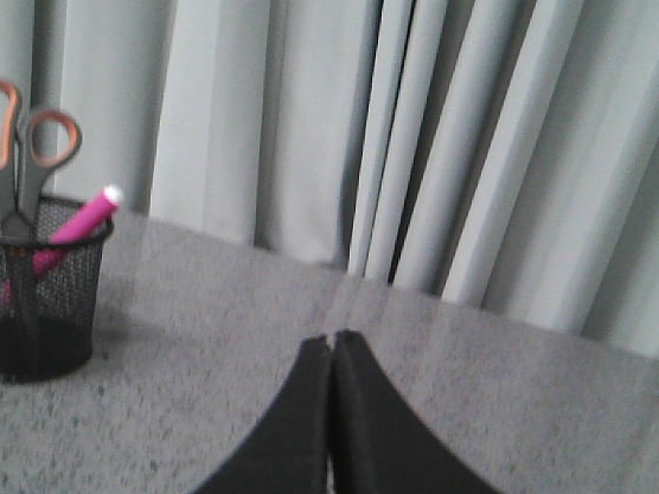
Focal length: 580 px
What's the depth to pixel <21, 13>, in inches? 25.3
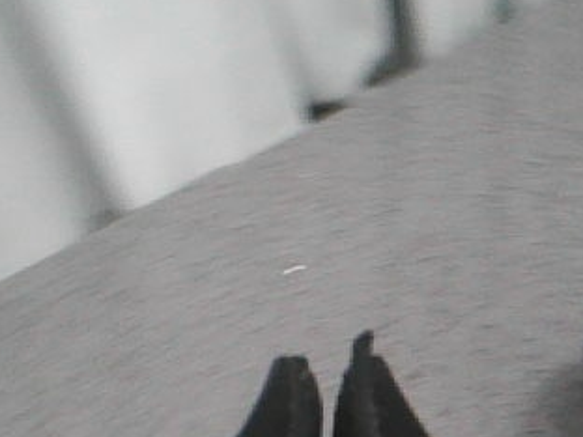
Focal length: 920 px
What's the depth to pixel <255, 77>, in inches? 19.7
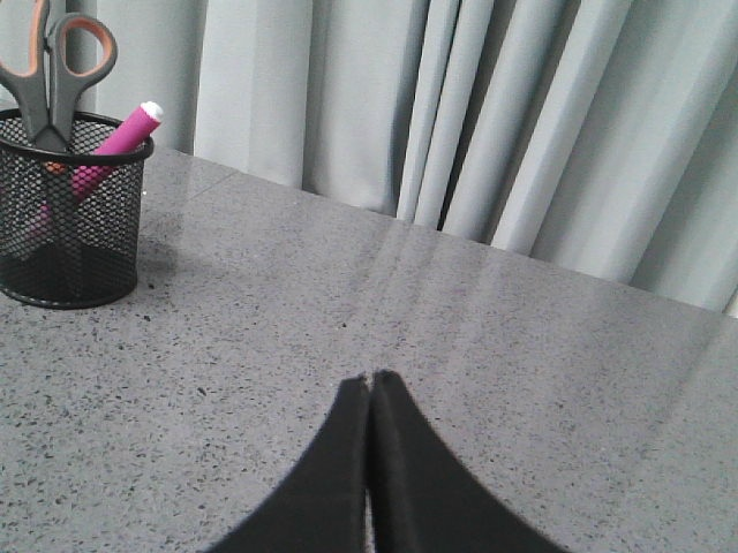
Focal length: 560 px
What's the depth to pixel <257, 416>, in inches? 11.7
